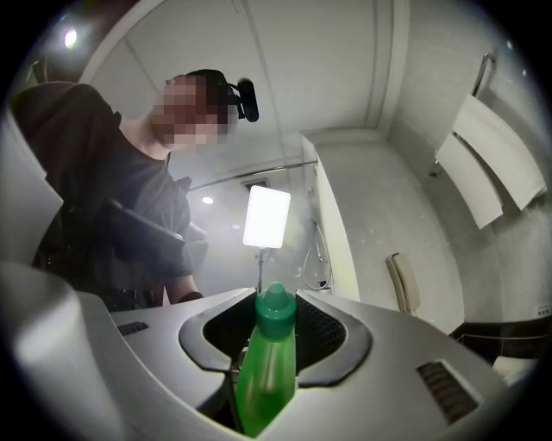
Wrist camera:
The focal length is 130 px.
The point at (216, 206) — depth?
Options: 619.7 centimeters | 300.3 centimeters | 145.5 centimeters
145.5 centimeters
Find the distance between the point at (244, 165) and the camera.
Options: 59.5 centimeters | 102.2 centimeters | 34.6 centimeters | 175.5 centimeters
102.2 centimeters
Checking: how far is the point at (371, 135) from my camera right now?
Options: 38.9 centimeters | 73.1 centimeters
73.1 centimeters
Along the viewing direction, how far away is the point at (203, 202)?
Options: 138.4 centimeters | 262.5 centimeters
138.4 centimeters
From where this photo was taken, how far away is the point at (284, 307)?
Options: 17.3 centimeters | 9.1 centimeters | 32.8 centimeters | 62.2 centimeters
9.1 centimeters
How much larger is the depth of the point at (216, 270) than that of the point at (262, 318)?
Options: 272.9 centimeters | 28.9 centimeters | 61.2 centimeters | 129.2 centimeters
129.2 centimeters
